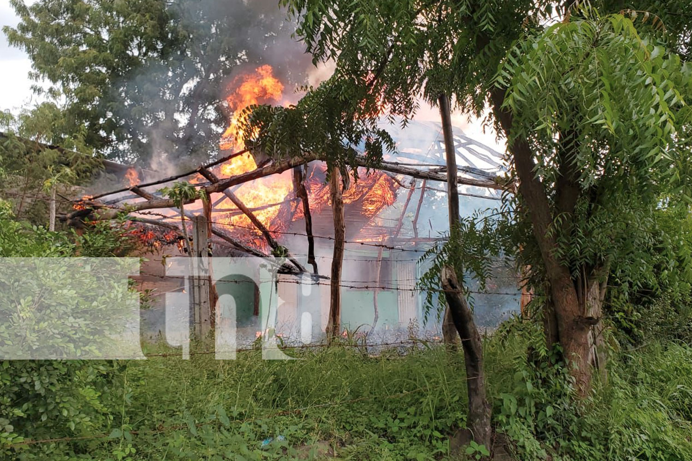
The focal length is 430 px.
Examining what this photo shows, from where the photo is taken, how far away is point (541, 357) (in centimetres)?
314

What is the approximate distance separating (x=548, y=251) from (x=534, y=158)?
2.24 feet

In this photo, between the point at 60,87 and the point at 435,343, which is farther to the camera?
the point at 60,87

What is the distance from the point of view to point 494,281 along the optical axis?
848 centimetres

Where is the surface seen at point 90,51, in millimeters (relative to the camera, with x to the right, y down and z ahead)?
(-4393, -3078, 7332)

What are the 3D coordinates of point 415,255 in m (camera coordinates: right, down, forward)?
(1.46, 0.52, 8.98)

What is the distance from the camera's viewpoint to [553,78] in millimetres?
1915

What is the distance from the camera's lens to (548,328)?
127 inches

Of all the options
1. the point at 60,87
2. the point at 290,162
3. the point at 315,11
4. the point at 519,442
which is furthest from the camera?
the point at 60,87

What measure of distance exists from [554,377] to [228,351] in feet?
8.72

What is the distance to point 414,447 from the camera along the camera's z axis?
8.96 feet

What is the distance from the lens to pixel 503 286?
28.5 feet

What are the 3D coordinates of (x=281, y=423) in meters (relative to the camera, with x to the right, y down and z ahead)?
(-0.44, 1.32, 2.92)

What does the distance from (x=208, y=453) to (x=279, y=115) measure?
2.80m

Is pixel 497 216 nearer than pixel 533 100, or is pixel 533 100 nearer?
pixel 533 100

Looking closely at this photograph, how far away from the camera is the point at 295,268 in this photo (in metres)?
6.77

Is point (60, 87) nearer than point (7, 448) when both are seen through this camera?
No

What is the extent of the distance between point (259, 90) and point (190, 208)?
2.79m

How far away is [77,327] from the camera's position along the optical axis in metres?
2.03

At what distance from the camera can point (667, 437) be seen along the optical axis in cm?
290

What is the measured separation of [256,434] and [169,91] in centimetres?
726

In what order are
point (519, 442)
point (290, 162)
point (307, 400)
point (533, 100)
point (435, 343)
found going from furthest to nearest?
point (290, 162)
point (435, 343)
point (307, 400)
point (519, 442)
point (533, 100)

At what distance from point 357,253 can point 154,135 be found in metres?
4.52
